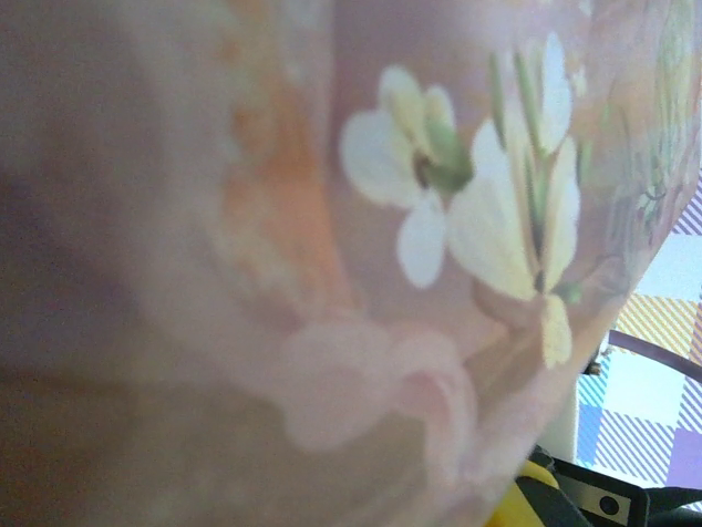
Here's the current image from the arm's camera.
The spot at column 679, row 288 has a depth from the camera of 23.1 inches.
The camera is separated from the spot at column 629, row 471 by 24.2 inches.
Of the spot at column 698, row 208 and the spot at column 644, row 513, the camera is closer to the spot at column 644, row 513.
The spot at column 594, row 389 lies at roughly 25.3 inches from the camera.
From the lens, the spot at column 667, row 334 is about 23.5 inches away.
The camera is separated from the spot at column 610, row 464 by 24.8 inches.
